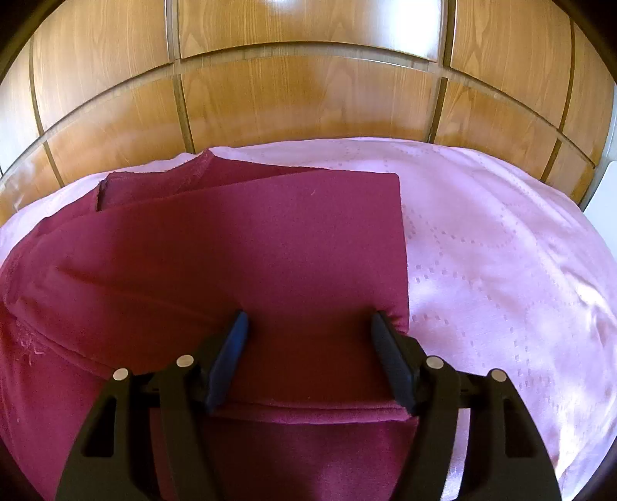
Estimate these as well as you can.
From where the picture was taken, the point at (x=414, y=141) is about 11.3 inches away.
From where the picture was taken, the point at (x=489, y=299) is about 5.0 inches away.
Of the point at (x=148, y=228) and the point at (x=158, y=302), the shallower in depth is the point at (x=158, y=302).
